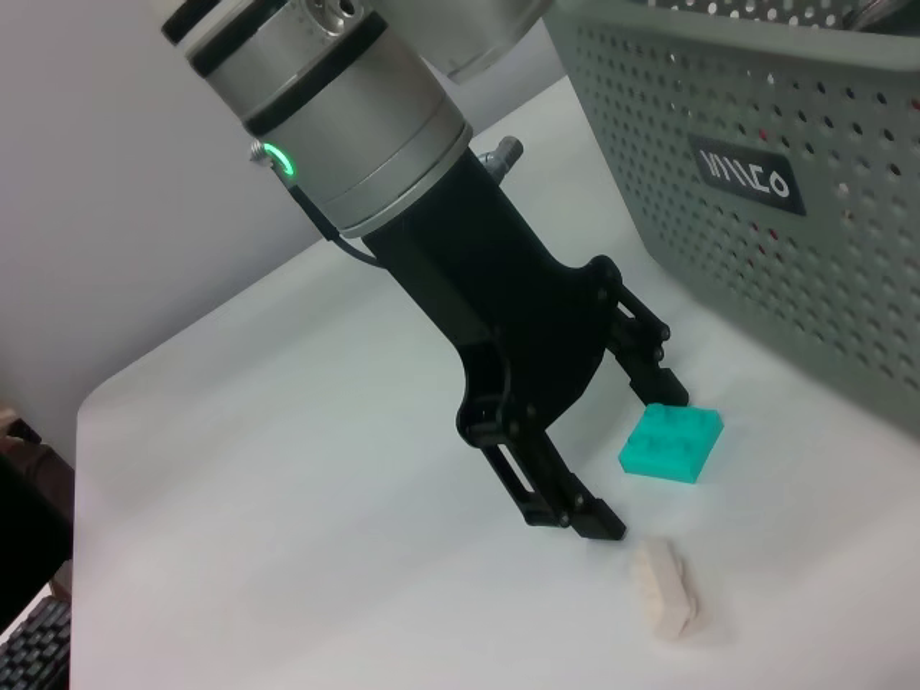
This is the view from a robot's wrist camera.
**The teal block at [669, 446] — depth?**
about 34.6cm

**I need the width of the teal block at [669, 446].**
about 3.3cm

